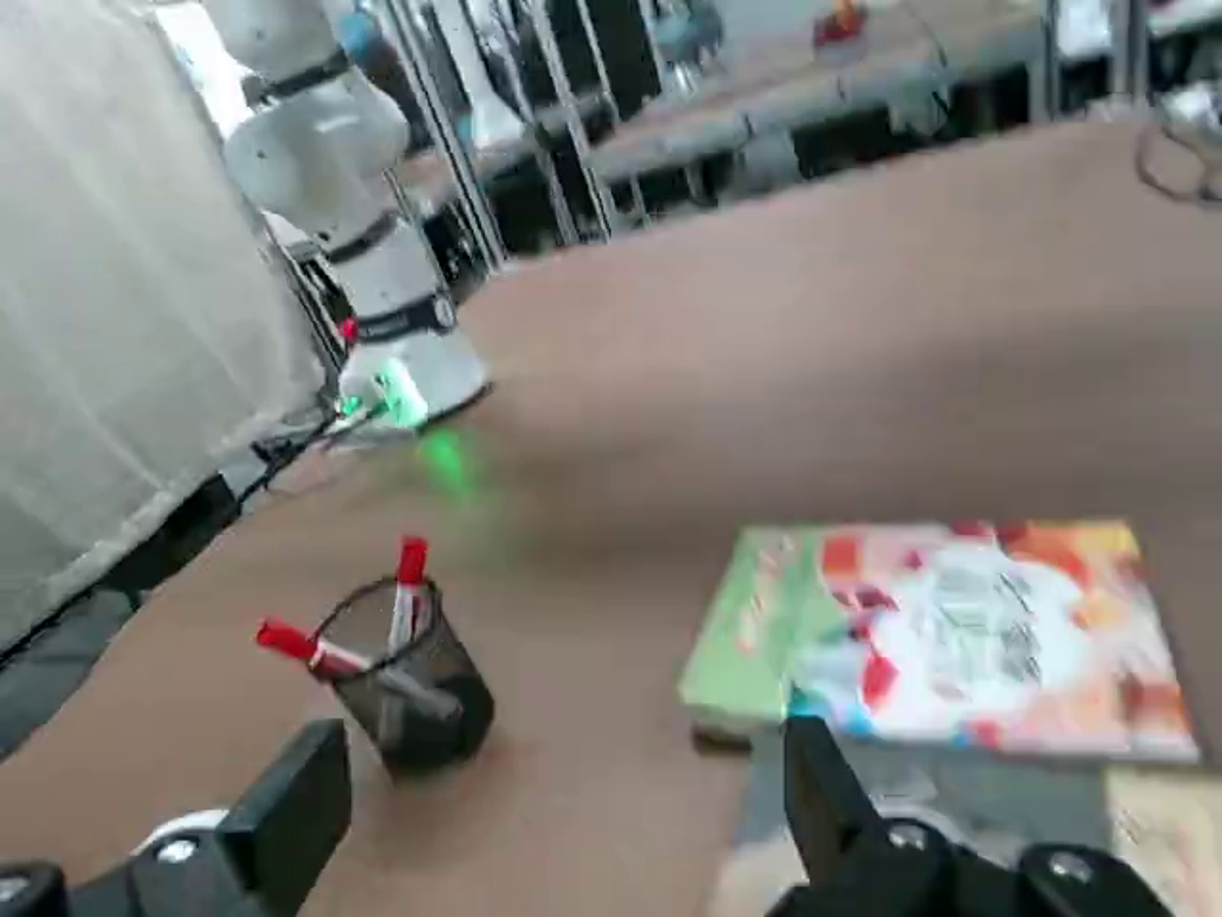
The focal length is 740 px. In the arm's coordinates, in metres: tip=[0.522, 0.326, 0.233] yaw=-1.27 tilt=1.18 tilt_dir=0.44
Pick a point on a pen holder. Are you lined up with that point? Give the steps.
Pen holder: pixel (434, 694)
Spot straight below the gripper: below the picture
Offset right in the picture ≈ -0.167 m
Offset up in the picture ≈ 0.211 m
Picture right, in the arm's axes = (cos(yaw), sin(yaw)) = (cos(-1.27), sin(-1.27)) = (0.296, -0.955)
Picture up, in the arm's axes = (-sin(yaw), cos(yaw)) = (0.955, 0.296)
Move = offset right × picture right + offset up × picture up = -0.167 × (0.296, -0.955) + 0.211 × (0.955, 0.296) = (0.152, 0.222) m
New position = tip + move = (0.522, 0.326) + (0.152, 0.222) = (0.674, 0.548) m
Distance to move = √(0.152² + 0.222²) = 0.269 m
Lined up (within 0.02 m)? 0.269 ≥ 0.02, so no
